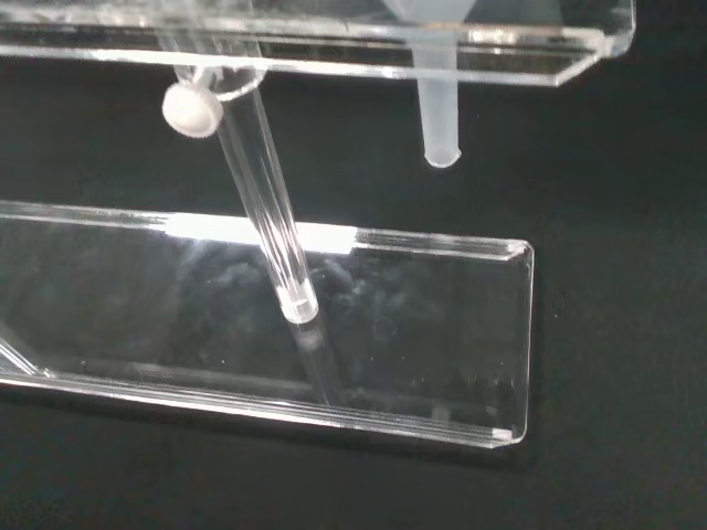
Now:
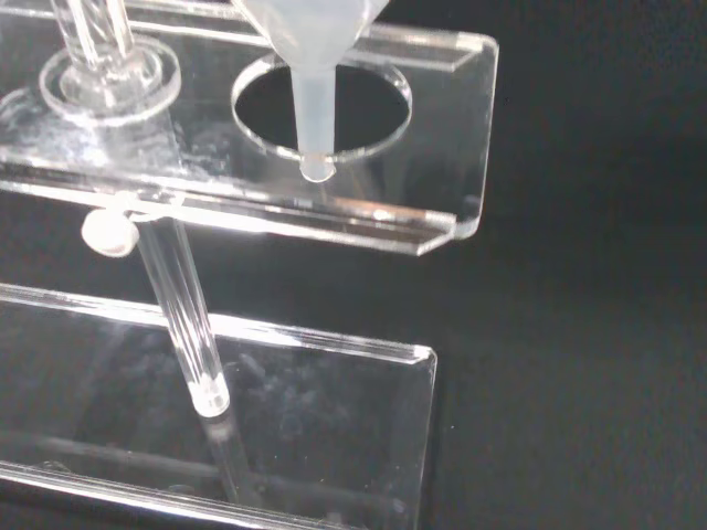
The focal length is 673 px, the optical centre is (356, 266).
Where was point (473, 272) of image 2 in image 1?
[564, 158]
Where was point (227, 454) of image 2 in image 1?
[318, 359]
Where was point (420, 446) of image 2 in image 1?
[522, 341]
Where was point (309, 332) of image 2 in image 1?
[394, 234]
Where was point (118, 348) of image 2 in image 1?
[200, 261]
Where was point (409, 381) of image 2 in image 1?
[505, 277]
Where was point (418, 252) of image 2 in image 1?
[555, 83]
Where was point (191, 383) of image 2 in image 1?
[279, 288]
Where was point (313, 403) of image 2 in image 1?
[404, 304]
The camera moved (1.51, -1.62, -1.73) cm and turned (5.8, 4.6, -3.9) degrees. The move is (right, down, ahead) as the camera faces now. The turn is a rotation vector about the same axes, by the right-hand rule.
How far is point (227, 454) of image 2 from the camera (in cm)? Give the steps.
Same point in image 1: (318, 359)
Lens distortion: small
With the camera's turn undone = (318, 359) rotated by (-5.8, -4.6, 3.9) degrees = (253, 426)
Disparity in y = 426 - 454 = -28 px
Pixels from centre = 426 - 266 = 160 px
Depth = (focal length * move down - pixels from centre * move ahead) / disparity = (673 * (-1.62) - 160 * (-1.73)) / (-28) = (-1090.26 - (-276.8)) / (-28) = -813.46 / (-28) = 29.1 cm
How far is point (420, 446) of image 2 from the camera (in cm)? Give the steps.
Same point in image 1: (522, 341)
Lens distortion: small
With the camera's turn undone = (522, 341) rotated by (-5.8, -4.6, 3.9) degrees = (460, 419)
Disparity in x = 460 - 420 = 40 px
Pixels from centre = 460 - 356 = 104 px
Depth = (focal length * move right - pixels from centre * move ahead) / disparity = (673 * 1.51 - 104 * (-1.73)) / 40 = (1016.23 - (-179.92)) / 40 = 1196.15 / 40 = 29.9 cm
